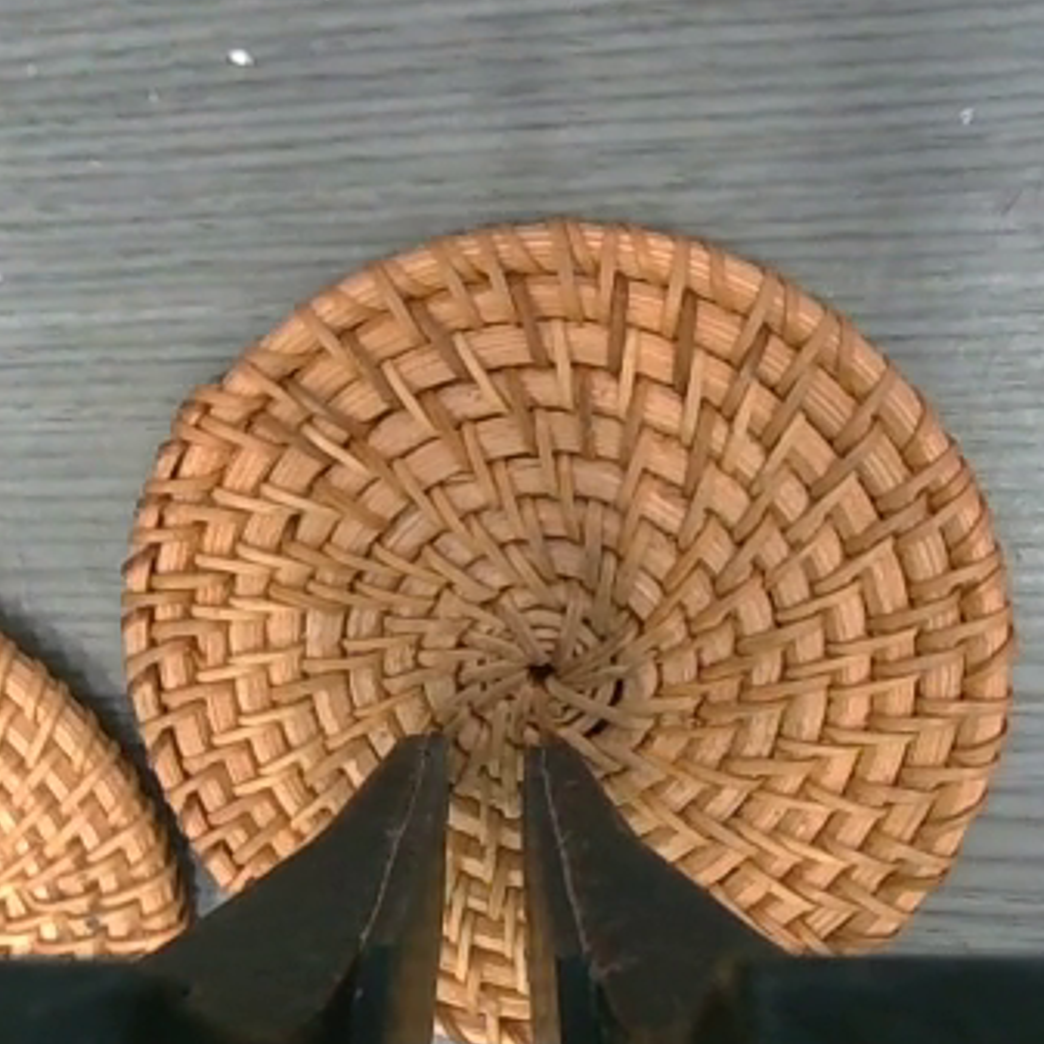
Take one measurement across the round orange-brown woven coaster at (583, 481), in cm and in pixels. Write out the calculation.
Physical size ≈ 10.2 cm
Opposite edges: (147, 739), (980, 498)
Size in pixels = √((980 - 147)² + (739 - 498)²) = 867 px
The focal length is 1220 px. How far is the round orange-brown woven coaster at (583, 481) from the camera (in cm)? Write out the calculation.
Depth = focal length · physical size / size in pixels = 1220 · 10.2 / 867 = 14.4 cm
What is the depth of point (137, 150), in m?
0.139
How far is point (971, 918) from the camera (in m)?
0.155
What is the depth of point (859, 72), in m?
0.126
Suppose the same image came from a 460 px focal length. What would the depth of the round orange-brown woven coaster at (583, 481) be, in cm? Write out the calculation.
Depth = focal length · physical size / size in pixels = 460 · 10.2 / 867 = 5.4 cm
